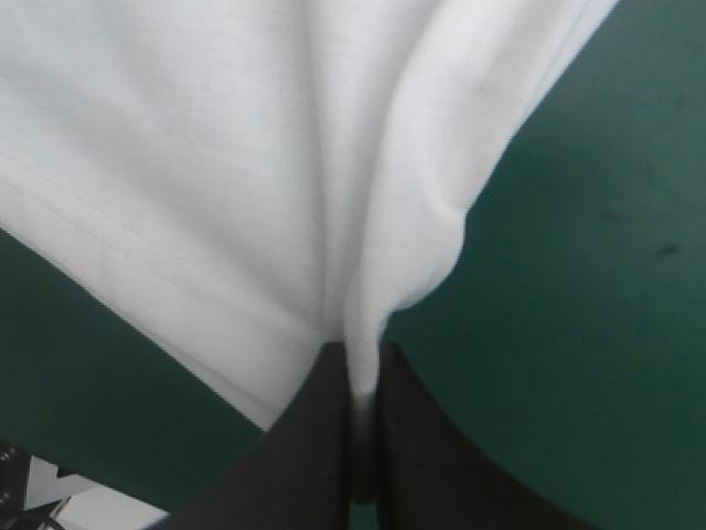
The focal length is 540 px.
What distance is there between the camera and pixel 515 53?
13.3cm

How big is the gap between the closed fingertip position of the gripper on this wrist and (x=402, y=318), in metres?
0.050

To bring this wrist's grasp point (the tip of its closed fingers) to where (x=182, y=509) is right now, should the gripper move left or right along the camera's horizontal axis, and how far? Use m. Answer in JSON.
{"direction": "left", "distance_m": 0.021}

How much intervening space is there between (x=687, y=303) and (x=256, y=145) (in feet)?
0.415

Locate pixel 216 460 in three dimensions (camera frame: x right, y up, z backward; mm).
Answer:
(-51, -83, -206)

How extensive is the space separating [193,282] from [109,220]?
0.103 feet

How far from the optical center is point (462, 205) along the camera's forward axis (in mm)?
147

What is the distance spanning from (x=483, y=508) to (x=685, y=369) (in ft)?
0.417

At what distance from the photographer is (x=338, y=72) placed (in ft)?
0.443

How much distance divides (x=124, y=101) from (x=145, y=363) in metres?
0.092

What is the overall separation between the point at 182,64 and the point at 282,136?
0.033 metres

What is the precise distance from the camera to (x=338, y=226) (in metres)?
0.144

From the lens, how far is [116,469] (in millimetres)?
217

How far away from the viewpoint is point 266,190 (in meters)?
0.151

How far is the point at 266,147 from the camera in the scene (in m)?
0.149

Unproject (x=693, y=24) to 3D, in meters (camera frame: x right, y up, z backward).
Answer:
(0.079, 0.049, -0.127)

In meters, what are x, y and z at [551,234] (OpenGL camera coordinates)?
(0.055, 0.001, -0.151)

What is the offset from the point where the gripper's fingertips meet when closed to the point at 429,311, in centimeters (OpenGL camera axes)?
(2.2, 1.0, -4.4)

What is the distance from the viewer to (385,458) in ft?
0.275

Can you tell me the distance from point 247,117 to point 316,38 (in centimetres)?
2.8

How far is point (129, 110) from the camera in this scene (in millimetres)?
155

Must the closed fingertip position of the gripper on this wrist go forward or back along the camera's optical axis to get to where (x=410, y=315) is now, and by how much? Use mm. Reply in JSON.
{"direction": "forward", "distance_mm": 46}
